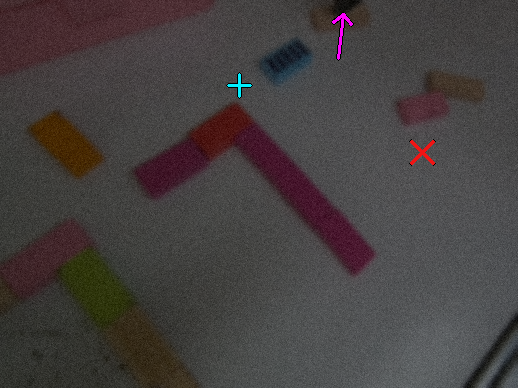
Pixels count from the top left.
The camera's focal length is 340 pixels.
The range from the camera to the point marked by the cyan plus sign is 0.395 meters.
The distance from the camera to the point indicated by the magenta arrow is 0.423 meters.
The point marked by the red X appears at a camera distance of 0.364 meters.
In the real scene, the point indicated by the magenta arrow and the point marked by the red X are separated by 0.194 meters, point to point.
